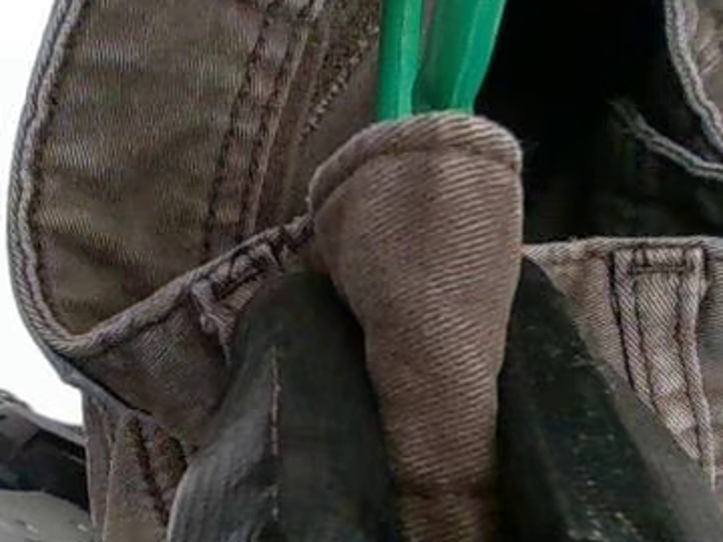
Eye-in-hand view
Input: Please estimate how far the surface at 691,288 lies from the surface at 129,352. Report lengths in inches. Format: JSON
Output: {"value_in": 2.6}
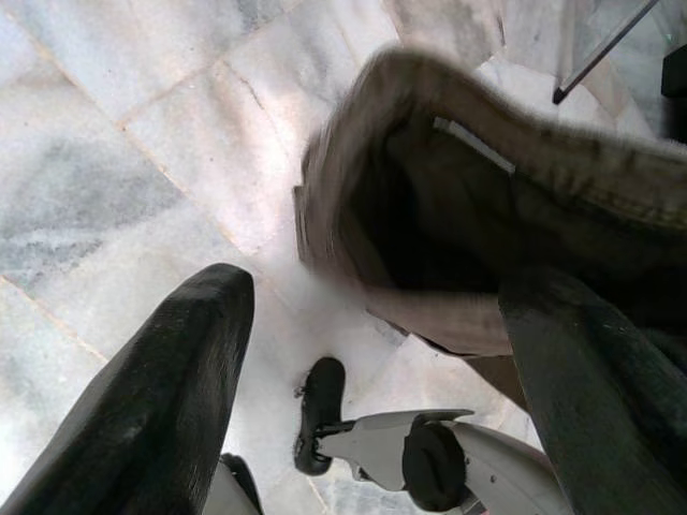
Input: Please estimate how far the surface at 276,418 lies from the surface at 225,400. Report lengths in inches. Format: JSON
Output: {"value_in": 25.8}
